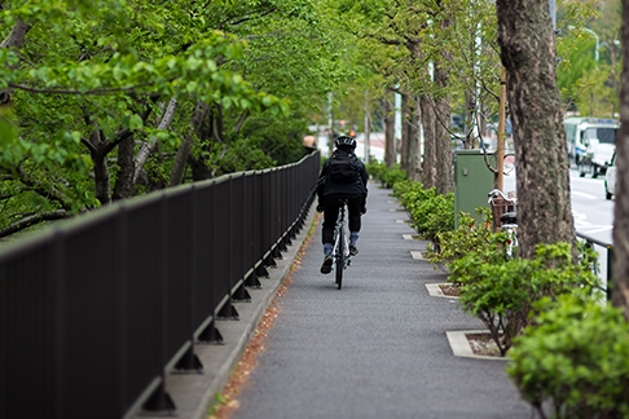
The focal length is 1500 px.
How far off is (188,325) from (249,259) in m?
5.49

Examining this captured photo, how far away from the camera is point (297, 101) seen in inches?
1490

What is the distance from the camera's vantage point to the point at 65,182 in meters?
21.8

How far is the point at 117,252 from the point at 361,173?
1118 centimetres

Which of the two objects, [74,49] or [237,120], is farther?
[237,120]

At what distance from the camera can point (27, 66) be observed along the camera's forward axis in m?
12.1

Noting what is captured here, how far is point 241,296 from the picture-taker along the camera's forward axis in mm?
14390

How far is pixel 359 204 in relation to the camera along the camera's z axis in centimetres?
1778

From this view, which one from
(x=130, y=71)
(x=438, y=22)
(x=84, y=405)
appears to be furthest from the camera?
(x=438, y=22)

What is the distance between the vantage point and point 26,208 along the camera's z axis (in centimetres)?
2524

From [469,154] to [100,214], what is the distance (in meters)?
14.9

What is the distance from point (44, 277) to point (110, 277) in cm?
125

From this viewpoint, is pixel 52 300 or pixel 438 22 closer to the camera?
pixel 52 300

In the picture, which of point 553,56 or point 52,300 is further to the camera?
point 553,56

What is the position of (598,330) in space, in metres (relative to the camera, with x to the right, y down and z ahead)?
(1.26, 0.54, 6.63)

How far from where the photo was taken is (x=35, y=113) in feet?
53.6

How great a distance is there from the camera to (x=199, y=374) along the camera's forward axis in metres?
9.54

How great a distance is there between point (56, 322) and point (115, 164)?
73.9ft

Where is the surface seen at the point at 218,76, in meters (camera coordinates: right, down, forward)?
(-0.51, -0.70, 7.91)

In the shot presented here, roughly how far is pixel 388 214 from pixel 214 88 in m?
30.0

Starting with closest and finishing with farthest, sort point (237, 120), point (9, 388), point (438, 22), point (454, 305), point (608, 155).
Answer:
point (9, 388), point (454, 305), point (438, 22), point (237, 120), point (608, 155)

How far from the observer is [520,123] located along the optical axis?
476 inches

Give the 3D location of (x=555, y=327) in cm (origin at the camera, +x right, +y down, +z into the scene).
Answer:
(111, 54, 687)
